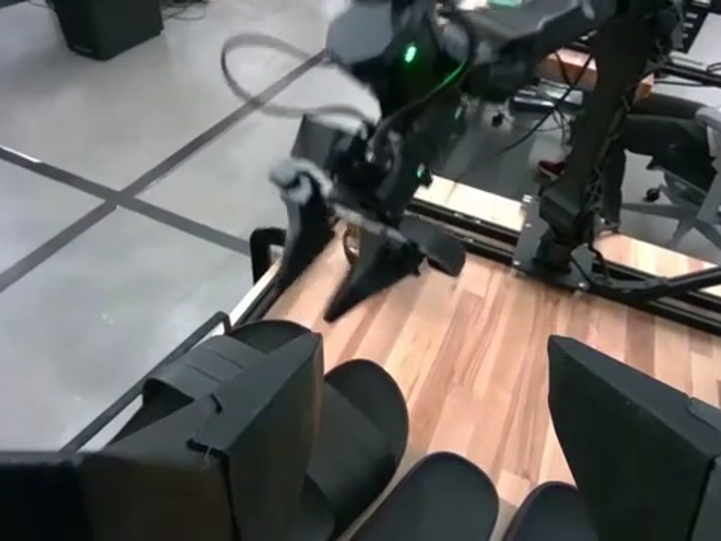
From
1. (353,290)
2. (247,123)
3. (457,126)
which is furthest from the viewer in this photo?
(247,123)

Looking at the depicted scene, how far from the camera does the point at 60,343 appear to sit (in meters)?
1.690

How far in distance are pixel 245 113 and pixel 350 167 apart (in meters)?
2.670

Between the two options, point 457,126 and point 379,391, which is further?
point 379,391

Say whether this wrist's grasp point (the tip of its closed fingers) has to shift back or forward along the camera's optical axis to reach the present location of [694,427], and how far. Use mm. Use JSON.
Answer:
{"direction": "back", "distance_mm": 47}

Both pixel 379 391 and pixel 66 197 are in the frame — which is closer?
pixel 379 391

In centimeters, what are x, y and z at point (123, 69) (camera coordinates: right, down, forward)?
(-145.7, -124.3, 312.3)

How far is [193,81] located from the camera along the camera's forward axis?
3083 mm

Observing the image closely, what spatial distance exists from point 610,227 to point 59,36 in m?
3.822

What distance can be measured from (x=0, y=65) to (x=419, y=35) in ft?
11.892

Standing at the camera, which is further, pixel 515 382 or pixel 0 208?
pixel 0 208

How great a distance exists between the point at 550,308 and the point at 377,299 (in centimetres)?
27.4

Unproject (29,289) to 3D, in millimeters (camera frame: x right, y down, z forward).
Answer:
(-1198, 68, 1851)

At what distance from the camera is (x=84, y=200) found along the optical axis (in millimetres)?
2221

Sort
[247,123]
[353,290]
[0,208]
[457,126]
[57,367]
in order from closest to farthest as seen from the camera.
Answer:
[457,126], [353,290], [57,367], [0,208], [247,123]

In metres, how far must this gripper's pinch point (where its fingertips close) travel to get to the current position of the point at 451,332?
0.610

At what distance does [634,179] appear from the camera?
7.405 ft

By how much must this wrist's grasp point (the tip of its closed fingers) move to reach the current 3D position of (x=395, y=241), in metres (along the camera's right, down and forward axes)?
(0.012, -0.045, 0.300)

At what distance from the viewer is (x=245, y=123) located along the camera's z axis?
2771 millimetres

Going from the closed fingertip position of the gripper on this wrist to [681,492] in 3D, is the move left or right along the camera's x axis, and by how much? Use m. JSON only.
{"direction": "right", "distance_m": 0.023}

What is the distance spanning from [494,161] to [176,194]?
1.558 m

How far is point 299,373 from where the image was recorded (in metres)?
0.086

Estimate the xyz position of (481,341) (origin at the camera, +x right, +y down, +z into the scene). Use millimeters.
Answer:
(176, 103, 694)

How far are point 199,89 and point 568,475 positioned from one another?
304.6cm

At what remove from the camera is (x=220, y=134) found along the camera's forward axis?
267.7cm

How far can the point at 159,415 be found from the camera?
40.7cm

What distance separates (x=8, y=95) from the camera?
281.8 centimetres
